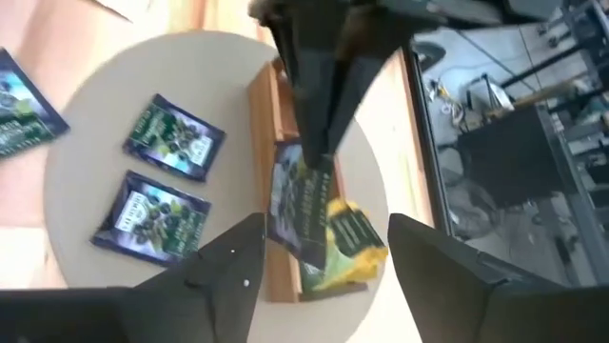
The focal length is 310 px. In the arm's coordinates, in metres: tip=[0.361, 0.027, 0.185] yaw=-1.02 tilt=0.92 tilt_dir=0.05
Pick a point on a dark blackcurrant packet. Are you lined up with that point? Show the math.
Dark blackcurrant packet: pixel (32, 124)
Going straight down, the gripper lands at: (188, 272)
Error right in the image: about -0.132 m
Error up in the image: about 0.098 m
Image right, in the arm's axes = (cos(yaw), sin(yaw)) = (cos(-1.02), sin(-1.02)) = (0.523, -0.852)
Image up, in the arm's axes = (-sin(yaw), cos(yaw)) = (0.852, 0.523)
Move = error right * image right + error up * image up = -0.132 * (0.523, -0.852) + 0.098 * (0.852, 0.523) = (0.014, 0.164) m
Target = tip + move = (0.361, 0.027) + (0.014, 0.164) = (0.375, 0.191) m
Length of the move = sqrt(0.014^2 + 0.164^2) = 0.165 m
Lined up (within 0.02 m)? 0.165 >= 0.02, so no
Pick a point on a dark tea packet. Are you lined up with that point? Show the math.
Dark tea packet: pixel (150, 228)
Going straight down, the gripper lands at: (188, 272)
Error right in the image: about -0.037 m
Error up in the image: about 0.032 m
Image right, in the arm's axes = (cos(yaw), sin(yaw)) = (cos(-1.02), sin(-1.02)) = (0.523, -0.852)
Image up, in the arm's axes = (-sin(yaw), cos(yaw)) = (0.852, 0.523)
Move = error right * image right + error up * image up = -0.037 * (0.523, -0.852) + 0.032 * (0.852, 0.523) = (0.008, 0.048) m
Target = tip + move = (0.361, 0.027) + (0.008, 0.048) = (0.369, 0.075) m
Length of the move = sqrt(0.008^2 + 0.048^2) = 0.049 m
Lined up (within 0.02 m)? 0.049 >= 0.02, so no
